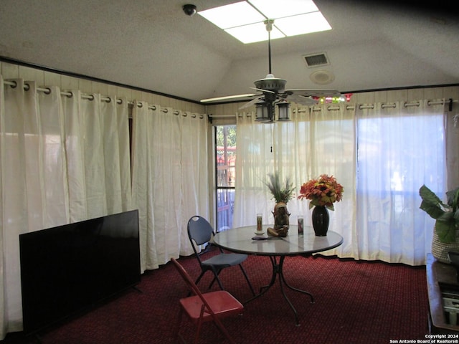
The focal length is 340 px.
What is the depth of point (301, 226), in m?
3.309
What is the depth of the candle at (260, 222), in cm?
345.8
